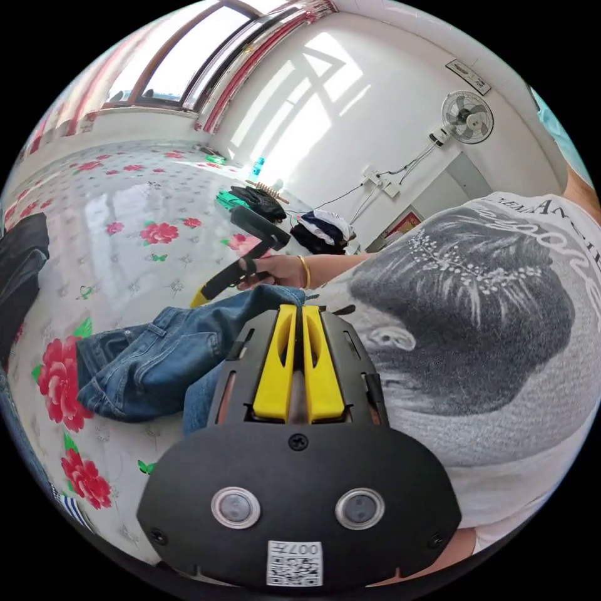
Depth-wise, which is further back, the point at column 185, row 235 or the point at column 326, row 392?
the point at column 185, row 235
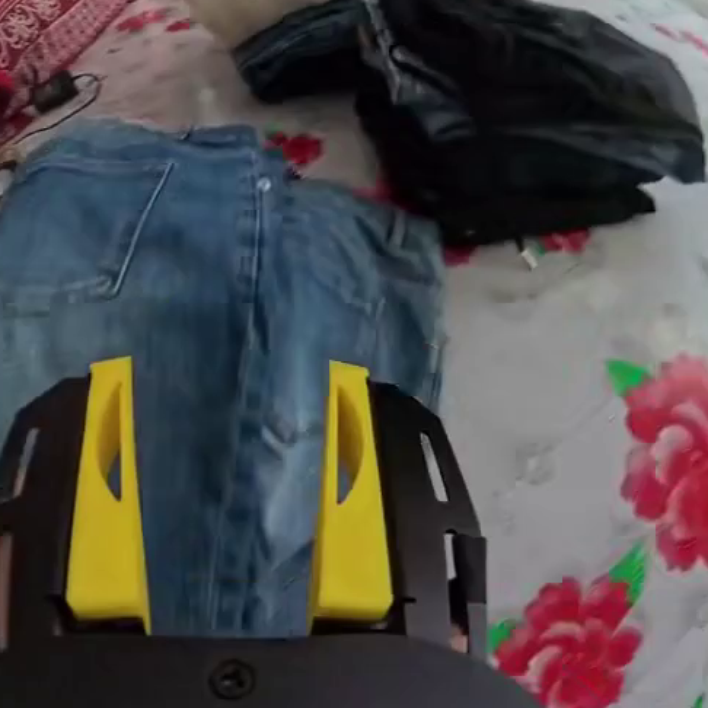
Depth-wise, which is further back, the point at column 536, row 415 or the point at column 528, row 246?
the point at column 528, row 246
